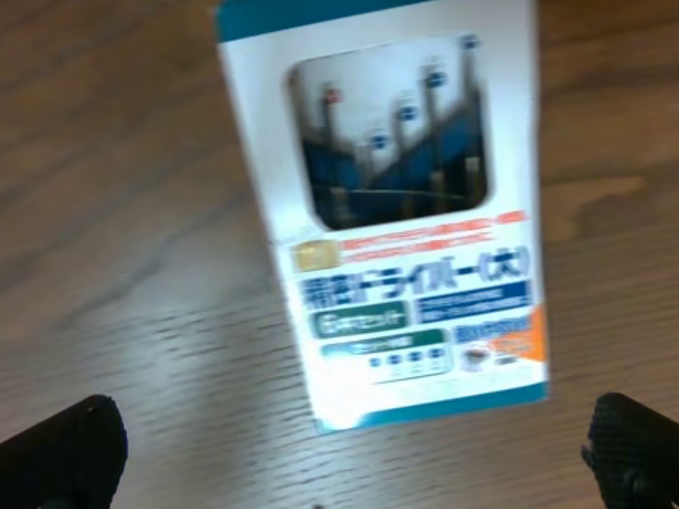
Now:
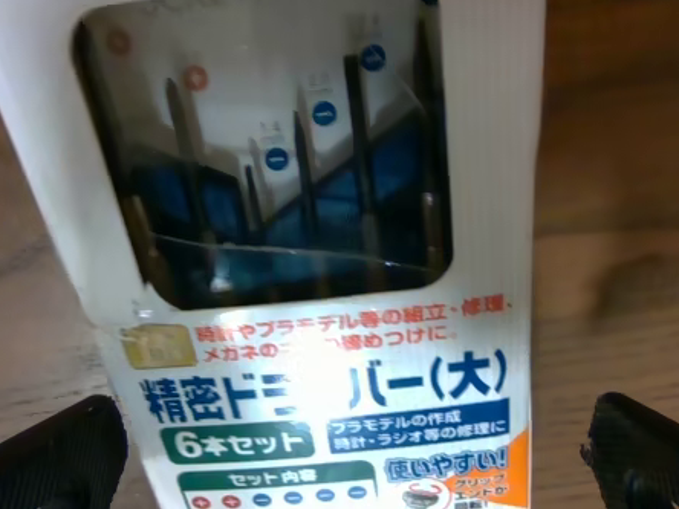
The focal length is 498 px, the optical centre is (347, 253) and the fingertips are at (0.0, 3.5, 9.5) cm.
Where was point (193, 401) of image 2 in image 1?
[335, 291]
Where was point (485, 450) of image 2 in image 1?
[517, 317]
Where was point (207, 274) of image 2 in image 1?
[344, 209]
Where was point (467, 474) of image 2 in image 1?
[506, 336]
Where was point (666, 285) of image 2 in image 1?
[621, 215]
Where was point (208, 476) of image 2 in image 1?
[341, 346]
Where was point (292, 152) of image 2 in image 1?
[390, 137]
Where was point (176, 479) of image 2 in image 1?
[319, 350]
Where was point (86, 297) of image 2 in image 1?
[272, 226]
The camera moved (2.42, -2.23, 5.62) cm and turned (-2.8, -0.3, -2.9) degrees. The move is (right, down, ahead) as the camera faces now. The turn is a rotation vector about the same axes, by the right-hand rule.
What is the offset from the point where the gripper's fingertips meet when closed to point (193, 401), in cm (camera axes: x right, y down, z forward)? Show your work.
In image 1: (335, 291)
Lens distortion: small
Corrected for the turn = (335, 291) rotated by (2.8, 0.3, 2.9) degrees = (336, 266)
Shift in x = 336 - 193 = 143 px
Pixels from centre = 336 - 347 = -11 px
Depth = (focal length × move right - pixels from centre × move ahead) / shift = (498 × 2.42 - (-11) × 5.62) / 143 = (1205.16 - (-61.82)) / 143 = 1266.98 / 143 = 8.9 cm
Right of the camera = (x - centre x) × depth / focal length = (193 - 347) × 8.9 / 498 = -2.8 cm
Down from the camera = (y - centre y) × depth / focal length = (401 - 253) × 8.9 / 498 = 2.6 cm
From the fingertips = (right, down, depth) - fingertips = (-2.8, 2.6, 8.9) - (0.0, 3.5, 9.5) = (-2.8, -0.9, -0.6) cm
If I closed now, would that point be between the fingertips? maybe
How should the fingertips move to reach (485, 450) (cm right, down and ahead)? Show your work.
In image 1: (517, 317)
Lens distortion: small
Corrected for the turn = (517, 317) rotated by (2.8, 0.3, 2.9) degrees = (516, 301)
Shift in y = 301 - 450 = -149 px
Pixels from centre = 301 - 253 = 48 px
Depth = (focal length × move down - pixels from centre × move ahead) / shift = (498 × (-2.23) - 48 × 5.62) / (-149) = (-1110.54 - 269.76) / (-149) = -1380.3 / (-149) = 9.3 cm
Right of the camera = (x - centre x) × depth / focal length = (485 - 347) × 9.3 / 498 = 2.6 cm
Down from the camera = (y - centre y) × depth / focal length = (450 - 253) × 9.3 / 498 = 3.7 cm
From the fingertips = (right, down, depth) - fingertips = (2.6, 3.7, 9.3) - (0.0, 3.5, 9.5) = (2.6, 0.2, -0.2) cm
If I closed now, would that point be between the fingertips? maybe
